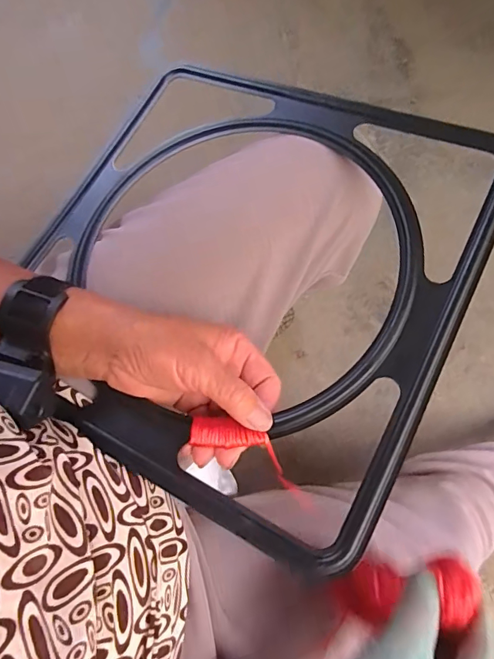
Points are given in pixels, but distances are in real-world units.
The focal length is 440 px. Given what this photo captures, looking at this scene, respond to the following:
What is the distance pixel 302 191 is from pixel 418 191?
0.689 m

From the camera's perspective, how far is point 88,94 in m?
1.463

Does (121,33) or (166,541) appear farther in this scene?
(121,33)

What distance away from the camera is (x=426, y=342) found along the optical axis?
0.282m

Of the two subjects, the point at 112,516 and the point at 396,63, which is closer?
the point at 112,516

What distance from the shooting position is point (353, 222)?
0.381 meters

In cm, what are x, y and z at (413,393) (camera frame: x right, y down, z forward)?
(10.6, 4.1, 27.5)

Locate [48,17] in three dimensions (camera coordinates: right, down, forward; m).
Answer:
(-0.581, -0.917, 1.302)

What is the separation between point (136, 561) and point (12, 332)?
0.549ft

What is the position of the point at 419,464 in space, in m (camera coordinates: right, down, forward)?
(0.226, 0.177, 0.570)

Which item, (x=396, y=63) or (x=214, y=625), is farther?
(x=396, y=63)

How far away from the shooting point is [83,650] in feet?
0.712

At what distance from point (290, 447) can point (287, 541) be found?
0.532 meters

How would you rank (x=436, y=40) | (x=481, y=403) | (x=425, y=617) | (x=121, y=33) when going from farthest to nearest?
(x=121, y=33) > (x=436, y=40) > (x=481, y=403) > (x=425, y=617)

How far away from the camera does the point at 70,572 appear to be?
0.236m

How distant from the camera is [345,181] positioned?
34.9cm

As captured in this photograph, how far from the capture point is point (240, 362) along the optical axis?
310 mm

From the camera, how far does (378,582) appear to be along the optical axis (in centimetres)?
32.2

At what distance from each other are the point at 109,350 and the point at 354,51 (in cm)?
96.1

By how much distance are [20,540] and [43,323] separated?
0.434 feet

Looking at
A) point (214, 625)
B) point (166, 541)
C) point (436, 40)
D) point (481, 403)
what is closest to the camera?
point (166, 541)

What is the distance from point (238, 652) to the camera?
0.331 metres

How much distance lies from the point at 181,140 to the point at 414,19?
3.131 feet
